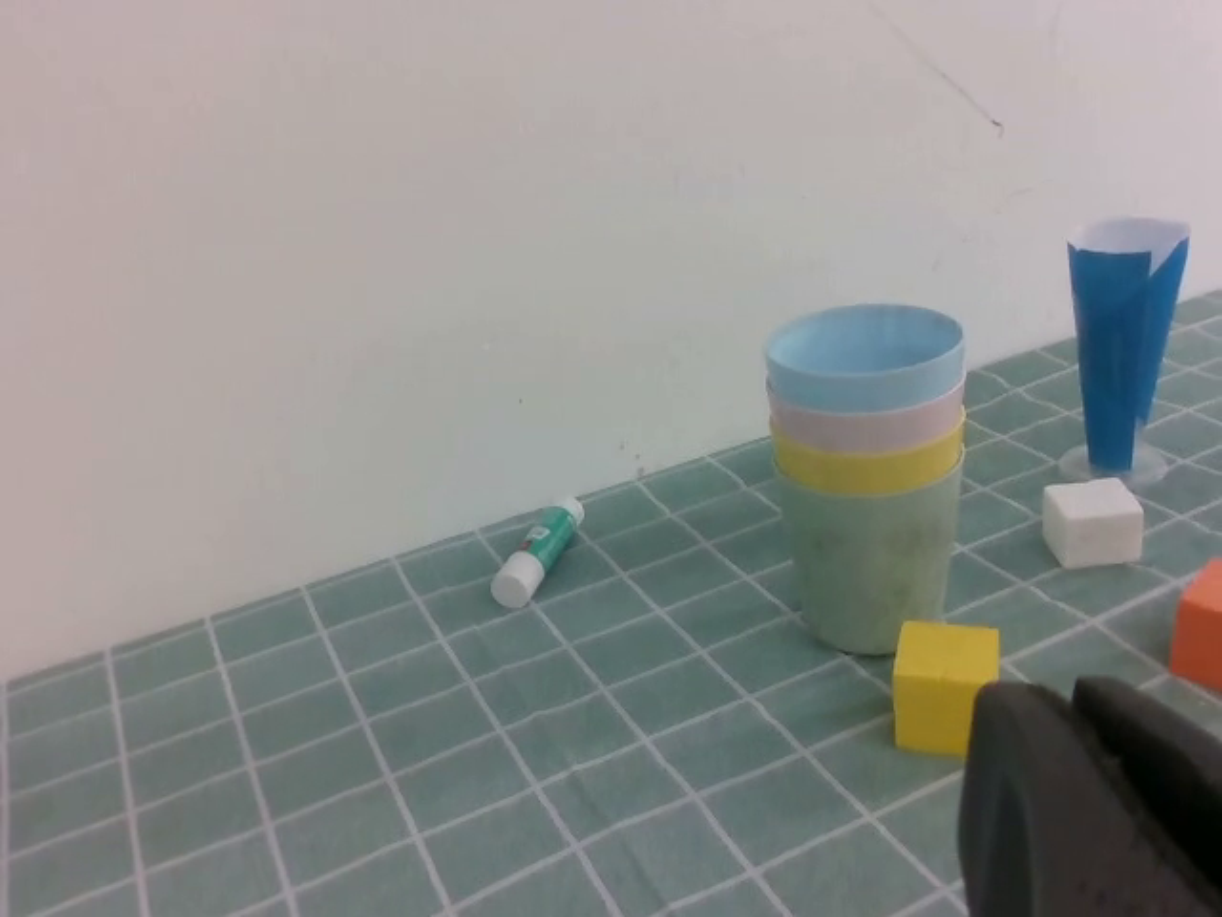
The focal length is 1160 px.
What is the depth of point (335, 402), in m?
0.59
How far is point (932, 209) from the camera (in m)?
0.71
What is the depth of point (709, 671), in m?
0.51
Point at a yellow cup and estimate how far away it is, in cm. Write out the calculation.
Position in the image: (833, 472)
Opposite edges: (778, 461), (959, 450)
Apparent size = sqrt((959 - 778)^2 + (461 - 450)^2) = 181 px
Actual size: about 7.2 cm
Distance = focal length * actual size / apparent size = 1160 * 7.2 / 181 = 46.1 cm
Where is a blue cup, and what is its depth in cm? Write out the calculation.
Position in the image: (1127, 262)
Opposite edges: (1129, 218), (1129, 470)
Apparent size = 470 - 218 = 252 px
Actual size: about 13.0 cm
Distance = focal length * actual size / apparent size = 1160 * 13.0 / 252 = 59.8 cm
